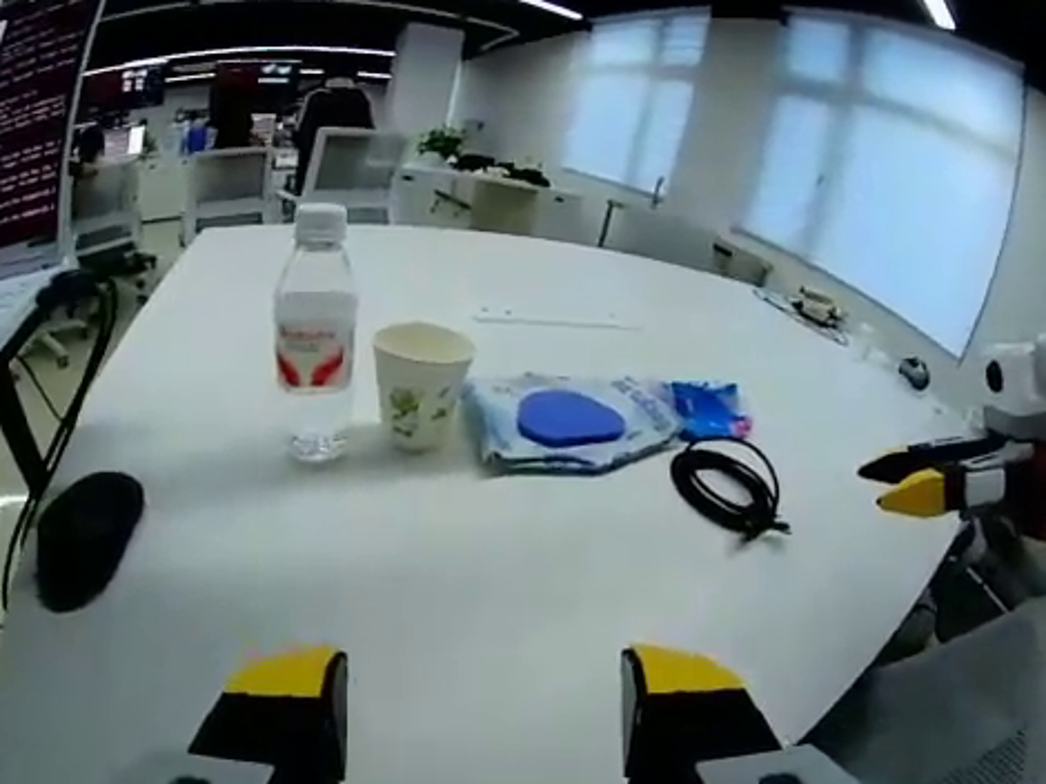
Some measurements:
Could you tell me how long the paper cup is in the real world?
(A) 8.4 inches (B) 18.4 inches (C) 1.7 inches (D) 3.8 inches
D
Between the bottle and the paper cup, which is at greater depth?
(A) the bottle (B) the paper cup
B
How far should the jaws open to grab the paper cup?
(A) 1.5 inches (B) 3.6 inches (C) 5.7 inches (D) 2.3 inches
D
